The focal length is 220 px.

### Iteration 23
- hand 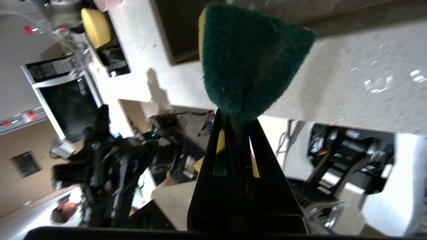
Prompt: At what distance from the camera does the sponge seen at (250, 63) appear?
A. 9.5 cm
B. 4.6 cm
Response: A


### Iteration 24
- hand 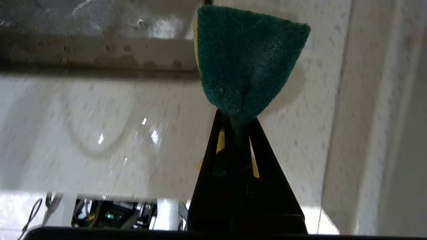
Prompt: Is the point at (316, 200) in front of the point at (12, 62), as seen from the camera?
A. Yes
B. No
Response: A

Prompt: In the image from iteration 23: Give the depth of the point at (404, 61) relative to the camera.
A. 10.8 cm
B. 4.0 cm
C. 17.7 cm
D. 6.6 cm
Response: C


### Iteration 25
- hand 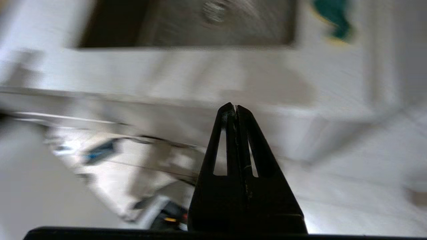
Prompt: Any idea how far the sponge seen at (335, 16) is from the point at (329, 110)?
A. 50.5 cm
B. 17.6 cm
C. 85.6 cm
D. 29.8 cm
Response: B

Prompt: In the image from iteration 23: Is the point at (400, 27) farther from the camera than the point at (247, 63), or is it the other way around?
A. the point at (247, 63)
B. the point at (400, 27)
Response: B

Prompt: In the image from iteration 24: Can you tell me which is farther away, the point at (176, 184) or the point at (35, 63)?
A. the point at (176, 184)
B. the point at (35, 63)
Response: B

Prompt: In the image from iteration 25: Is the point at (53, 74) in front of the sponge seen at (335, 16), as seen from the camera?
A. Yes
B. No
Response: B

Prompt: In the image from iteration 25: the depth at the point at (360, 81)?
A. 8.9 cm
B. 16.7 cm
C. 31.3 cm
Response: C

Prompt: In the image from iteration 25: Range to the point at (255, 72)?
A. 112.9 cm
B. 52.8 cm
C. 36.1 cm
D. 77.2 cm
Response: C

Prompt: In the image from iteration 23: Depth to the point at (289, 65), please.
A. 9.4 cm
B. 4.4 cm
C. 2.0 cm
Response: A

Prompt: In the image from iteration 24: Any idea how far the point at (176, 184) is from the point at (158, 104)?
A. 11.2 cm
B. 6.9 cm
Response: B

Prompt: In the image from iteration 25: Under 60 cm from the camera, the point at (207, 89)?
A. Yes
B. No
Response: A

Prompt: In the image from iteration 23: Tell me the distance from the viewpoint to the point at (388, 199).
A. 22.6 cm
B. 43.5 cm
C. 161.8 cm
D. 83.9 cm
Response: D

